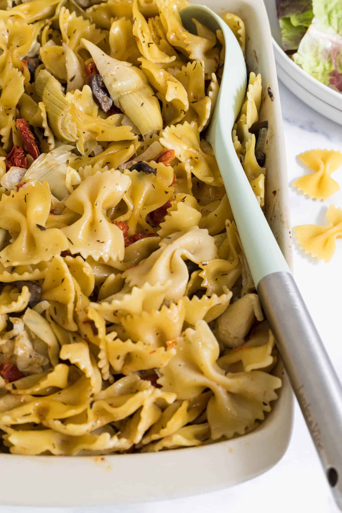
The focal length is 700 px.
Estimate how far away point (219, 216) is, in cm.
32.2
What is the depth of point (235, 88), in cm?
34.6
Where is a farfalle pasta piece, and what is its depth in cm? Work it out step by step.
Location: (63, 441)
Edges: (10, 432), (127, 447)
Apparent span = sqrt((127 - 10)**2 + (447 - 432)**2) = 118 px
True span ~ 4.4 cm
Distance = focal length * true span / apparent span = 700 * 4.4 / 118 = 26.1 cm
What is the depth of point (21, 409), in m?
0.27
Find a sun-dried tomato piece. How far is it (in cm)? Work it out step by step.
Location: (27, 138)
Edges: (19, 119), (36, 158)
Apparent span = sqrt((36 - 19)**2 + (158 - 119)**2) = 43 px
True span ~ 2.0 cm
Distance = focal length * true span / apparent span = 700 * 2.0 / 43 = 32.6 cm
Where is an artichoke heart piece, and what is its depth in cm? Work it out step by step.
Location: (128, 90)
Edges: (85, 39), (160, 129)
Apparent span = sqrt((160 - 85)**2 + (129 - 39)**2) = 117 px
True span ~ 5.8 cm
Distance = focal length * true span / apparent span = 700 * 5.8 / 117 = 34.7 cm
